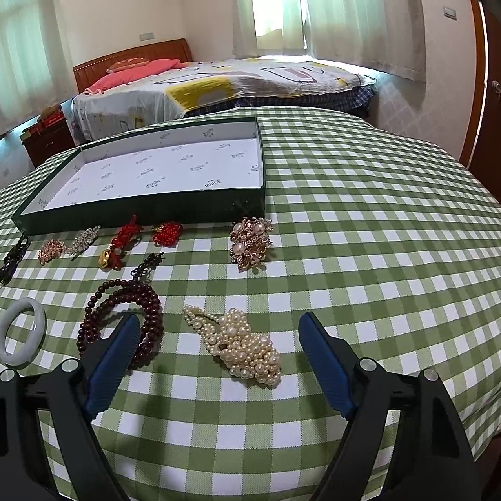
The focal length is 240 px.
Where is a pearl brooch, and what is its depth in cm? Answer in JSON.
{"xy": [252, 243], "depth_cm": 17.9}
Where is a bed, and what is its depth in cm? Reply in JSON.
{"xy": [220, 90], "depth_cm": 61.3}
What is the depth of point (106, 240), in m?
0.225
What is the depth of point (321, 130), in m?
0.364
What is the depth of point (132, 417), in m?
0.111
